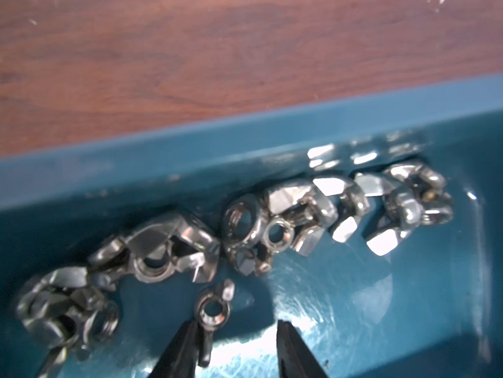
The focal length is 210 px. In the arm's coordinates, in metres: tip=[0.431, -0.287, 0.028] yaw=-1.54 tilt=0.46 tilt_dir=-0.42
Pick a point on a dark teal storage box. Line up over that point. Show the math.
Dark teal storage box: pixel (430, 310)
Spot straight below the gripper: (235, 326)
Offset right in the image ~ 0.109 m
Offset up in the image ~ -0.005 m (as if seen from straight overhead; perspective puts the point's pixel above the landing spot)
Image right, in the arm's axes = (cos(yaw), sin(yaw)) = (cos(-1.54), sin(-1.54)) = (0.031, -1.000)
Image up, in the arm's axes = (-sin(yaw), cos(yaw)) = (1.000, 0.031)
Move = offset right * image right + offset up * image up = 0.109 * (0.031, -1.000) + (-0.005) * (1.000, 0.031) = (-0.002, -0.109) m
Target = tip + move = (0.431, -0.287) + (-0.002, -0.109) = (0.429, -0.396) m
Distance to move = sqrt((-0.002)**2 + (-0.109)**2) = 0.109 m
Lined up before moving (within 0.02 m)? 0.109 >= 0.02, so no
